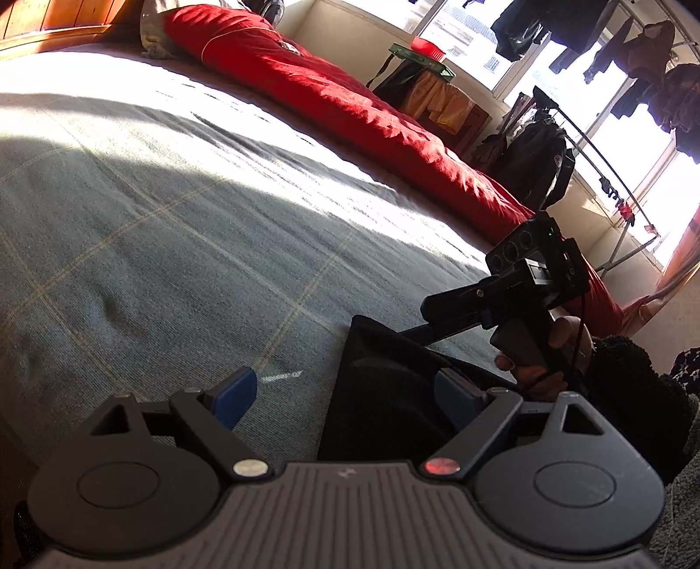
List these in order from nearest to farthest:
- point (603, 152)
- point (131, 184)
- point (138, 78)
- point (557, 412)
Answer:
point (557, 412) → point (131, 184) → point (138, 78) → point (603, 152)

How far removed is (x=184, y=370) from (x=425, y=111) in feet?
6.075

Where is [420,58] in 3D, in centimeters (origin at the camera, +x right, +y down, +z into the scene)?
(41.6, -133.0, 143.8)

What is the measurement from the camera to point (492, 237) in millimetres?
789

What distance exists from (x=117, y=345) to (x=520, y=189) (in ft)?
5.927

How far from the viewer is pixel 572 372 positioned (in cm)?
23.2

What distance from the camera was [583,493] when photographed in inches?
1.63

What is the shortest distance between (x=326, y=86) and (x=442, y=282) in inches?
23.16

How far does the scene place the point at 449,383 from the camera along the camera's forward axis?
13.2cm

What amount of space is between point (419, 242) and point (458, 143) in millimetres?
1519

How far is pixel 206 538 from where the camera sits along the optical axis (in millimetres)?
38

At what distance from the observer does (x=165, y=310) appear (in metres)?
0.198

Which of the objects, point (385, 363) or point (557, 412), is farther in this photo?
point (385, 363)

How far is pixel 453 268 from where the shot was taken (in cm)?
53.3

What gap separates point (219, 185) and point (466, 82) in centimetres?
232.5

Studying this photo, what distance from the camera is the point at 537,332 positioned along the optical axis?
0.782ft

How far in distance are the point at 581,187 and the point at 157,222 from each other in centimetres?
290.8

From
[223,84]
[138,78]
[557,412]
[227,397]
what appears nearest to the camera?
[557,412]

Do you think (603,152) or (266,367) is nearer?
(266,367)

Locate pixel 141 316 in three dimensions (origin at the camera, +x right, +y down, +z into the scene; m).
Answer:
(-0.135, 0.013, 0.185)

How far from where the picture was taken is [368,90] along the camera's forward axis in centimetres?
95.8

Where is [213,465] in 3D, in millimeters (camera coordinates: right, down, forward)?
(-30, 38, 63)

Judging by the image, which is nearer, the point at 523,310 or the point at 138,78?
the point at 523,310
